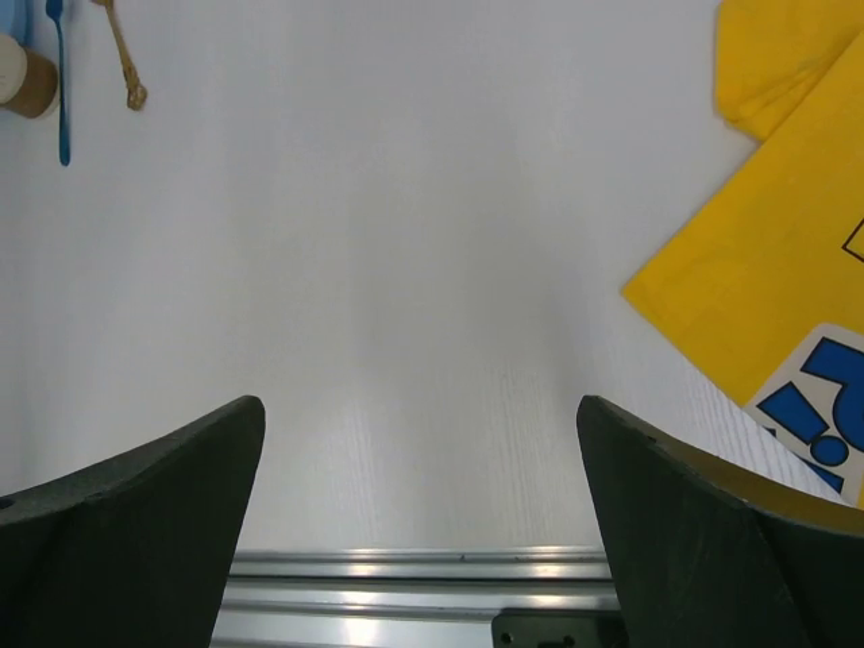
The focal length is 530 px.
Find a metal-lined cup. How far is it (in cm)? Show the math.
Pixel: (29, 74)
Opposite edges: (29, 50), (29, 118)
Span in the image = 118 − 50 = 68 px
True span ≈ 6.7 cm
Distance from the camera = focal length × true span / span in the image = 530 × 6.7 / 68 = 52.2 cm
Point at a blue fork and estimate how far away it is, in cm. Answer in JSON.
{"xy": [64, 128], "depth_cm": 55.1}
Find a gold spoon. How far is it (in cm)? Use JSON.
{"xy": [137, 93], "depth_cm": 51.6}
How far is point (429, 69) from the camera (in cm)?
40.2
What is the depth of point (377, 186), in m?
0.41
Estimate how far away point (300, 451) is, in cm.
41.5
